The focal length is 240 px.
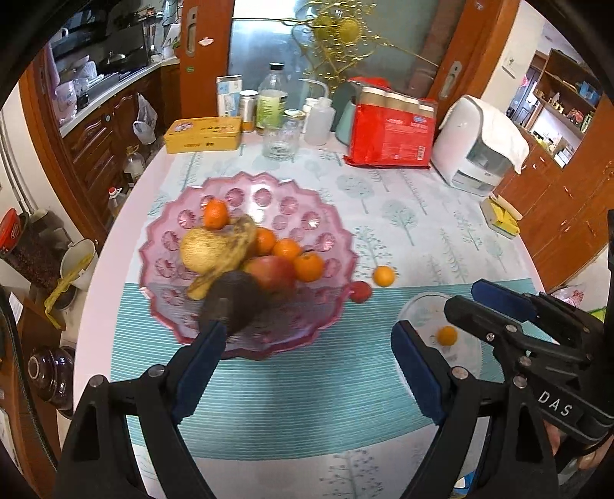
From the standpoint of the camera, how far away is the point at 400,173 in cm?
58.0

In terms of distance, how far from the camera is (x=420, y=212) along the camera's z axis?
19.74 inches

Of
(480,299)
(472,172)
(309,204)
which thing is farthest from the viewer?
(472,172)

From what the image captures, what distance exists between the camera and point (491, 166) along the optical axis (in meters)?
0.532

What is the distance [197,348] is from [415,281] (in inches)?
15.07

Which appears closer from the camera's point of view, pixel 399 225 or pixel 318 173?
pixel 399 225

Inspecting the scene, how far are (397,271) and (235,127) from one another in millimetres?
472

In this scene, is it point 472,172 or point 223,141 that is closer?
point 223,141

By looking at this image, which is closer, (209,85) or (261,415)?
(261,415)

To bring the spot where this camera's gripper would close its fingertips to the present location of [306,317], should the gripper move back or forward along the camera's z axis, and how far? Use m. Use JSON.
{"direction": "forward", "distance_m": 0.135}

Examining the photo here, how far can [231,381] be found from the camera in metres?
0.251

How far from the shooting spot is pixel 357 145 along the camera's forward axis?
50.2cm

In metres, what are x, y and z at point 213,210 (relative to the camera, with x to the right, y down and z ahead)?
(-0.127, -0.070, 0.304)

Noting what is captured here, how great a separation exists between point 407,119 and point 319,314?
1.737ft

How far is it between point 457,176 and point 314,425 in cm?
72.7

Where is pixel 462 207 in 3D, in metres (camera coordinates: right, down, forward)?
(0.460, -0.156, 0.570)

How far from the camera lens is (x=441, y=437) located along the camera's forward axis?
0.144 ft

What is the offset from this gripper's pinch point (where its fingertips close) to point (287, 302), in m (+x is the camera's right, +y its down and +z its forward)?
(-0.023, 0.018, 0.167)

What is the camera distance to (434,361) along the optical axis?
0.078m

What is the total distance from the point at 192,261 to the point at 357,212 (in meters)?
0.319

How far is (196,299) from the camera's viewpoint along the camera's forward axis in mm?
264

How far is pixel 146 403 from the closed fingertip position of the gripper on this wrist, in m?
0.094

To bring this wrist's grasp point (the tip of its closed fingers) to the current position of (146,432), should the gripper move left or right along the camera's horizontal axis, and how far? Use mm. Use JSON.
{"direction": "left", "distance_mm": 45}

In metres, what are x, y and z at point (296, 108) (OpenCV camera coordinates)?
(-0.028, -0.432, 0.573)

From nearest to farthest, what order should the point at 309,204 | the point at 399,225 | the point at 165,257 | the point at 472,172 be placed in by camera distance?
the point at 165,257 < the point at 309,204 < the point at 399,225 < the point at 472,172

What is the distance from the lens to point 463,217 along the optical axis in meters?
0.540

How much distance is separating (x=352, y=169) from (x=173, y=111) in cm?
190.2
